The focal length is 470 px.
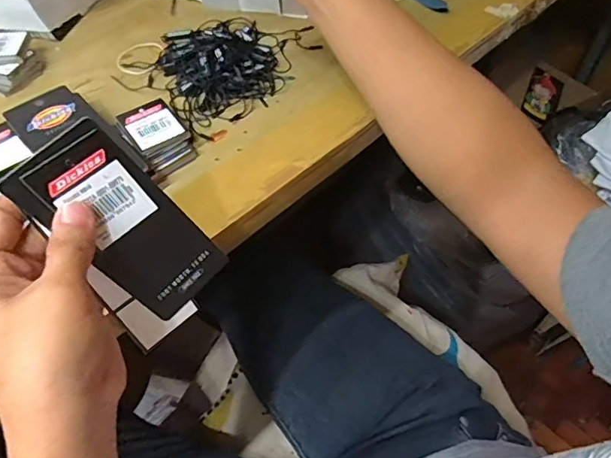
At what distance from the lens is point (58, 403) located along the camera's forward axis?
20.0 centimetres

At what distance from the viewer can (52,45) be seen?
47.2 centimetres

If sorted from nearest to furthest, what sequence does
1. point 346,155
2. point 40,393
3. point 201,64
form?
point 40,393 → point 346,155 → point 201,64

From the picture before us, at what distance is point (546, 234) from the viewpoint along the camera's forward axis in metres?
0.261

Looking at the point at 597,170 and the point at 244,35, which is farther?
the point at 597,170

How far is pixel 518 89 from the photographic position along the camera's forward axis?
3.132 ft

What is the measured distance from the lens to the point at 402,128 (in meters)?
0.302

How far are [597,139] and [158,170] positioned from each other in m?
0.632

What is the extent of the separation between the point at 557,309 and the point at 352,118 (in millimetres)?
220

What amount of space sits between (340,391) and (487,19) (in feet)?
1.346

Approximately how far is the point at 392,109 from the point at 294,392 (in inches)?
12.14

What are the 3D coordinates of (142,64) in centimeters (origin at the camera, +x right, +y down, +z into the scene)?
(-14.5, -15.1, 44.5)

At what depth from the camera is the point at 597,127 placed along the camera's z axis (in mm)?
664

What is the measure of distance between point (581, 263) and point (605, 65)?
116.8cm

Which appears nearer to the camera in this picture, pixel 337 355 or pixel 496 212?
pixel 496 212

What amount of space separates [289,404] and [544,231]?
0.321 meters

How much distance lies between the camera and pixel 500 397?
56.7 cm

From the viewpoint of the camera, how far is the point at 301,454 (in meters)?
0.492

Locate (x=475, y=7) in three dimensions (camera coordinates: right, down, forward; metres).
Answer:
(0.186, -0.241, 0.481)

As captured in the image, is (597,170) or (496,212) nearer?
(496,212)

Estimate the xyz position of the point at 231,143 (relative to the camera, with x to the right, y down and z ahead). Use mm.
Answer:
(-57, -70, 389)

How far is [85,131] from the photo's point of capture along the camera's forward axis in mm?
234

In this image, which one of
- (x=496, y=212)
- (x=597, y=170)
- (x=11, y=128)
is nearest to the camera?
(x=496, y=212)
